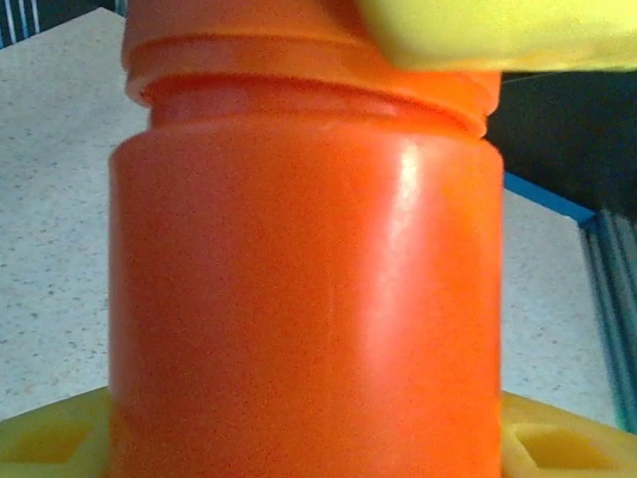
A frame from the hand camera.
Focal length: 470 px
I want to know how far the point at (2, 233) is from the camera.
34.0 cm
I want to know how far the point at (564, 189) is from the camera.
66.0 cm
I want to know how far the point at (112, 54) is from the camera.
54.8 cm
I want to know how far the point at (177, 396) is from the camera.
5.0 cm
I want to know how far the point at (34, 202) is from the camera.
36.8 cm
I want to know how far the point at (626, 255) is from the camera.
60.0 cm
